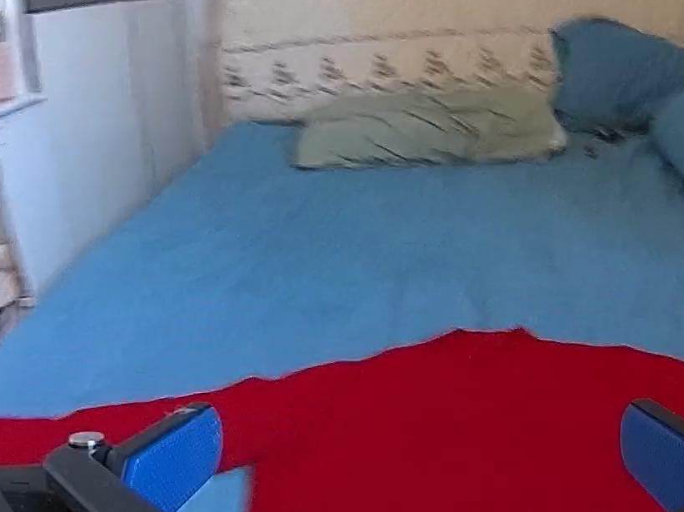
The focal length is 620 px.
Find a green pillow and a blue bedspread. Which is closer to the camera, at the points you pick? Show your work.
Green pillow: pixel (471, 122), depth ≈ 141.9 cm
Blue bedspread: pixel (258, 269), depth ≈ 92.0 cm
Depths: 92.0 < 141.9
Answer: blue bedspread
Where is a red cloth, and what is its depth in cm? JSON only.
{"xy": [461, 453], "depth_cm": 55.3}
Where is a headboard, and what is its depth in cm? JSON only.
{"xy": [448, 9], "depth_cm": 167.4}
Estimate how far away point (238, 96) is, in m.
1.768
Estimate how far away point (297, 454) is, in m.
0.555
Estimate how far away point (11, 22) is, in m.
0.956
